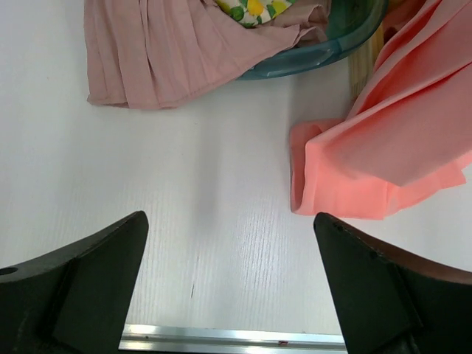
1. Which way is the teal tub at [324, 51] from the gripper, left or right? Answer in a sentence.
The lateral correction needed for the teal tub at [324, 51] is to the right.
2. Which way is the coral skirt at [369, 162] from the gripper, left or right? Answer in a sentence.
The lateral correction needed for the coral skirt at [369, 162] is to the right.
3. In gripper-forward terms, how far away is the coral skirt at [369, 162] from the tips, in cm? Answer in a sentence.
Ignoring sideways offset, the coral skirt at [369, 162] is ahead of the fingertips along the tool axis by 11.0 centimeters.
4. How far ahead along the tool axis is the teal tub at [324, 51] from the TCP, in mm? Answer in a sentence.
The axial distance from the jaws to the teal tub at [324, 51] is 203 millimeters.
